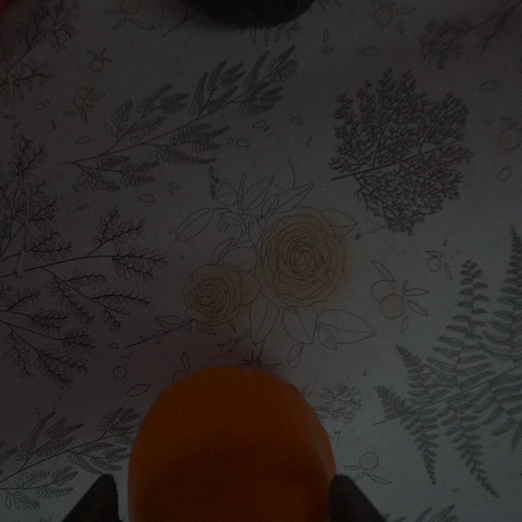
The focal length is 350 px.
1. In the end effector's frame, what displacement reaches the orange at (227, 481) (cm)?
0.1 cm right, then 0.3 cm up, then 0.1 cm forward
